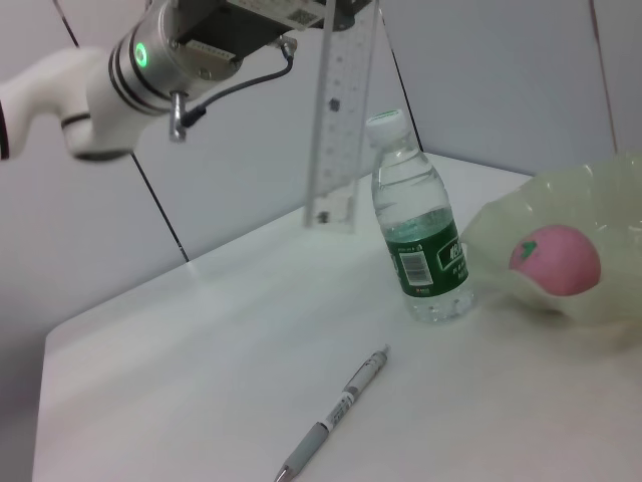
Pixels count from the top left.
would the upright bottle @ (417, 226) be more than 4 centimeters across
yep

how long the upright bottle @ (417, 226) in real life
A rough figure will do.
18 centimeters

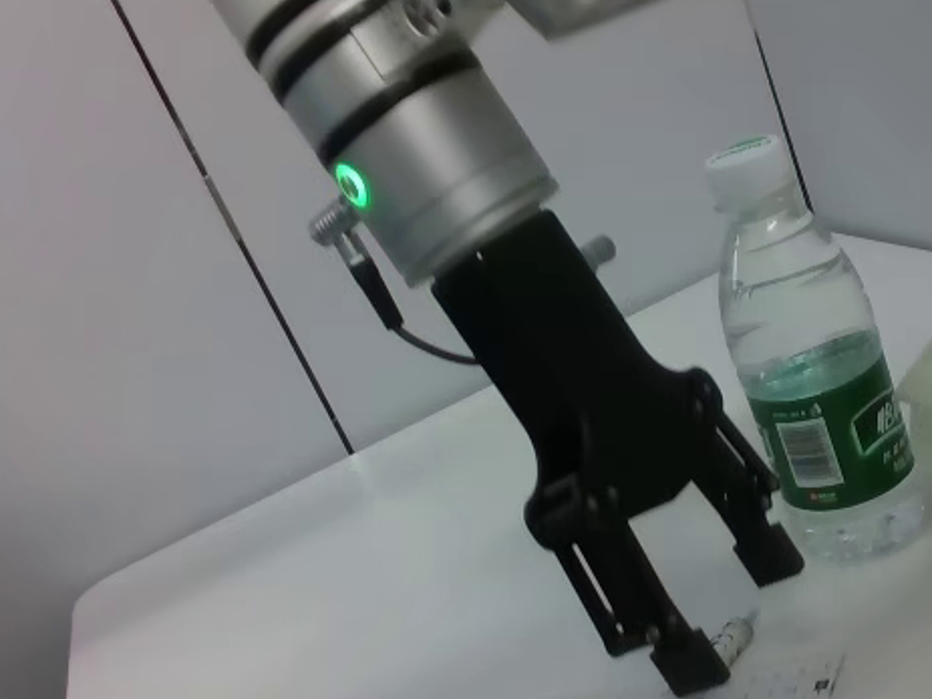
would the bottle @ (812, 385) be more than 3.7 centimeters across
yep

how long the bottle @ (812, 385) in real life
A rough figure will do.
18 centimeters

